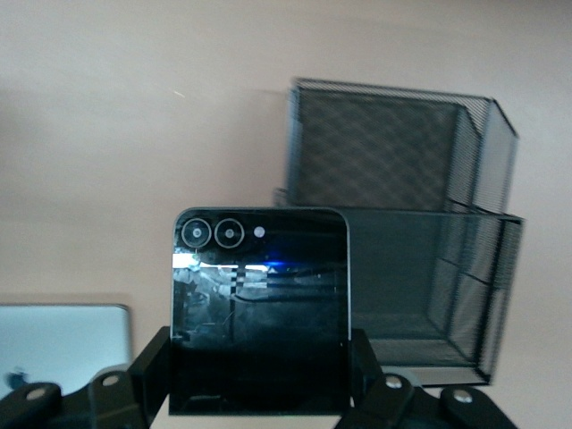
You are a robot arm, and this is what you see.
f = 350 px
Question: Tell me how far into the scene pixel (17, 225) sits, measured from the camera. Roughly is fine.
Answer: roughly 456 millimetres

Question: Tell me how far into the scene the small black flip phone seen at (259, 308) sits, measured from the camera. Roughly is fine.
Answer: roughly 145 millimetres

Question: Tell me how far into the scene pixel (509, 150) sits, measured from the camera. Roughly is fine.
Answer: roughly 382 millimetres

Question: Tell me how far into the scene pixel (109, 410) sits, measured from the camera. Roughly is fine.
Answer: roughly 96 millimetres

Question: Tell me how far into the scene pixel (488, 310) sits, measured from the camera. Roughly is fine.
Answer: roughly 403 millimetres

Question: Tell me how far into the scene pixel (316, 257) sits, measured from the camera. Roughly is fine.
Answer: roughly 145 millimetres

